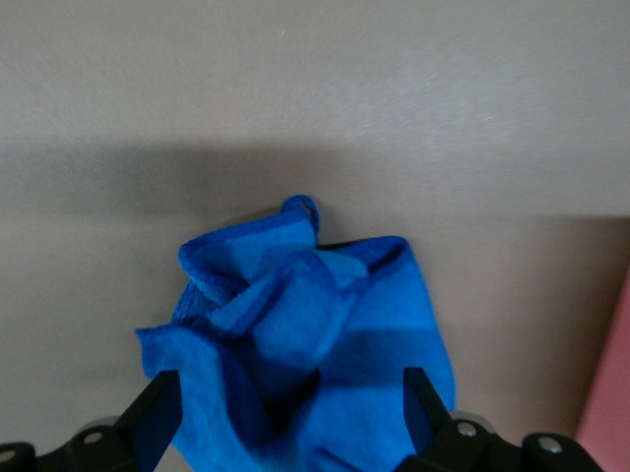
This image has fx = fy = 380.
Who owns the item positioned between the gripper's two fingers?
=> Can't tell from the photo.
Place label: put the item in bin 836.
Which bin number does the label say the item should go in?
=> The label says it should go in bin 836.
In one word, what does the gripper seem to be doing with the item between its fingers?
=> Grasping
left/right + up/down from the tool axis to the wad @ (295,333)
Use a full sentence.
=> Before approaching the wad @ (295,333), the arm must first move 0.2 centimeters right and 2.4 centimeters up.
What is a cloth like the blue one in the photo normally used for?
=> It is normally used for wiping or drying surfaces.
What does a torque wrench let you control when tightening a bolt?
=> It lets you control how much turning force is applied to the bolt.
